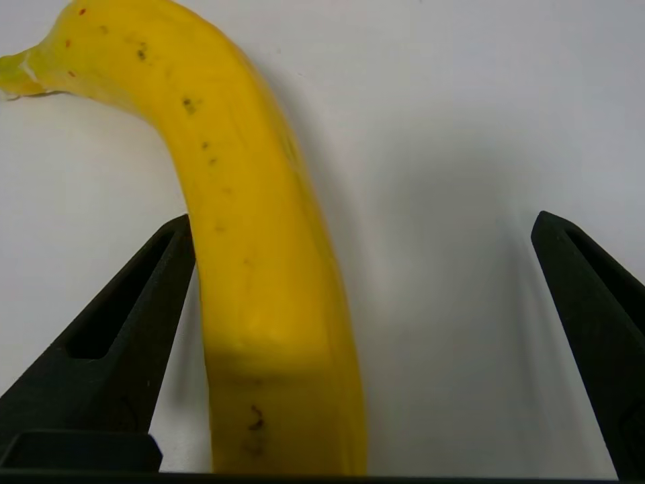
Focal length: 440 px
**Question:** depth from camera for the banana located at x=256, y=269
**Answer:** Around 3.5 in

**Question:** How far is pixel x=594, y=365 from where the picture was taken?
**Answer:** Around 3.4 in

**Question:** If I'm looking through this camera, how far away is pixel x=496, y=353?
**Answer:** Around 5.1 in

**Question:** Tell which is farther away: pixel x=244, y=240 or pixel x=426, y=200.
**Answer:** Pixel x=426, y=200

